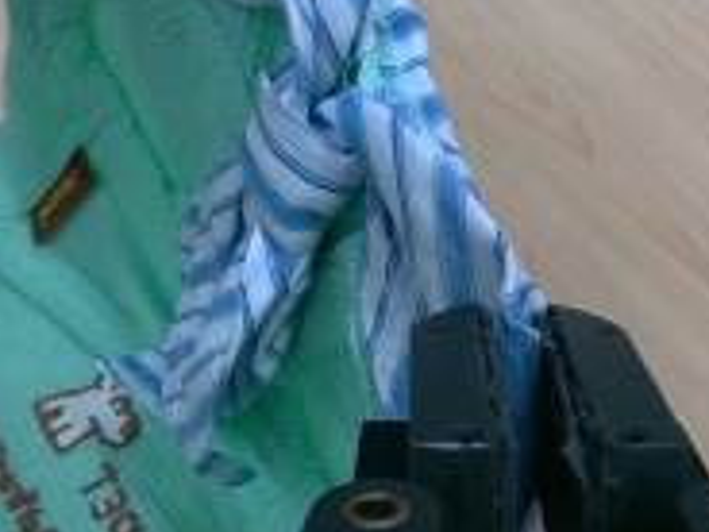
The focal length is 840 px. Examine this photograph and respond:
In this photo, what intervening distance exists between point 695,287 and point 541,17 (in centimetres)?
12.1

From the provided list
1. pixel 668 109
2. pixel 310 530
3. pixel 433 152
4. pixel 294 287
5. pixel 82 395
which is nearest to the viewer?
pixel 310 530

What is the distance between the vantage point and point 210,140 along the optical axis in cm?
14.5

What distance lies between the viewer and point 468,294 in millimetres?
96

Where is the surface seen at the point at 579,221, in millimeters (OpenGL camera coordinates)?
(75, 15, -275)

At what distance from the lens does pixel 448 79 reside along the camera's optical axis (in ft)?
0.975

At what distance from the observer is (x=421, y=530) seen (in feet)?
0.212

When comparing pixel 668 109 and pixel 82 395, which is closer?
pixel 82 395

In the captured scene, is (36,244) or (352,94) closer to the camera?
(352,94)

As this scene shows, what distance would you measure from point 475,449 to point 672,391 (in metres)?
0.197

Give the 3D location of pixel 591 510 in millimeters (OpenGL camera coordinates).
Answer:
(21, -22, -71)

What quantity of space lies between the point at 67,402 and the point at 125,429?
1.6 centimetres

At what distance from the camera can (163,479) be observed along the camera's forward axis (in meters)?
0.210

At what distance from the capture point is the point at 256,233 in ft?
0.366

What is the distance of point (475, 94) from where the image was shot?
0.295 m

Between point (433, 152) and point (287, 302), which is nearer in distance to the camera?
point (433, 152)

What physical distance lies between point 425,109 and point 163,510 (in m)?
0.137

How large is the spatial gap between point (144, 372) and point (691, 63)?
0.236 m

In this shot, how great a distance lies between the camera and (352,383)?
0.124 meters

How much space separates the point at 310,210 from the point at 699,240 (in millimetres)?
209

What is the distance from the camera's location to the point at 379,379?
10.9 cm

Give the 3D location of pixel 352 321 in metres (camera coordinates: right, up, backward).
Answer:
(0.000, -0.008, -0.116)

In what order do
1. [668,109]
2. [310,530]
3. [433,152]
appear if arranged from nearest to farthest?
[310,530] → [433,152] → [668,109]
